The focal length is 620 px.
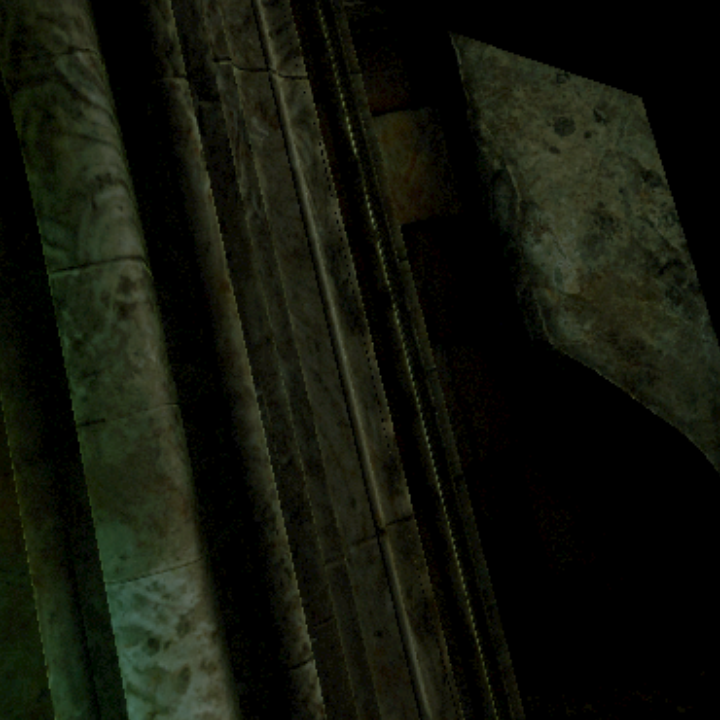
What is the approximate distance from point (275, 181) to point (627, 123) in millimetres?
4834

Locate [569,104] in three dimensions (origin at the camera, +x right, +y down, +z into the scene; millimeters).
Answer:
(1869, -2298, 5469)

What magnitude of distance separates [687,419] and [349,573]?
187 inches

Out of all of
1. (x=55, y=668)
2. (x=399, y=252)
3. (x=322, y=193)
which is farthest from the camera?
(x=399, y=252)

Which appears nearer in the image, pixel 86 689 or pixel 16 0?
pixel 16 0

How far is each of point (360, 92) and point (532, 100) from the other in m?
2.91

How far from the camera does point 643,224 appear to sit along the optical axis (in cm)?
539

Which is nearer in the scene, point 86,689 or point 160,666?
point 160,666

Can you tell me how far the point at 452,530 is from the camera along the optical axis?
296 cm

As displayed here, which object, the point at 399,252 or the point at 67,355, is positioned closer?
the point at 67,355

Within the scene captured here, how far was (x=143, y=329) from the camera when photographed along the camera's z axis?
39.3 inches

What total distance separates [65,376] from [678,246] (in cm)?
553

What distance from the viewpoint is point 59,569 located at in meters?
1.03

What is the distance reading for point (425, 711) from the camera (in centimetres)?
162

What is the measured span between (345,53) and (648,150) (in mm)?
3471

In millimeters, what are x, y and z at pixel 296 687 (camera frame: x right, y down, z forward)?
(-106, 544, 1071)

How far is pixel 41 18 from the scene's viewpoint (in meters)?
0.95

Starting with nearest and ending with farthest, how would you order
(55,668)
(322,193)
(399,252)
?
(55,668) < (322,193) < (399,252)

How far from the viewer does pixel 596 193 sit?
541cm

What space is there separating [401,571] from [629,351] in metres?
4.35

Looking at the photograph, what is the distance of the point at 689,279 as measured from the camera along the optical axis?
5.42 metres

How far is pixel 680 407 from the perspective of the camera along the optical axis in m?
5.39

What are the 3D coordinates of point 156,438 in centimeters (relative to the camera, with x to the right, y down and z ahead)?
(-32, 12, 98)
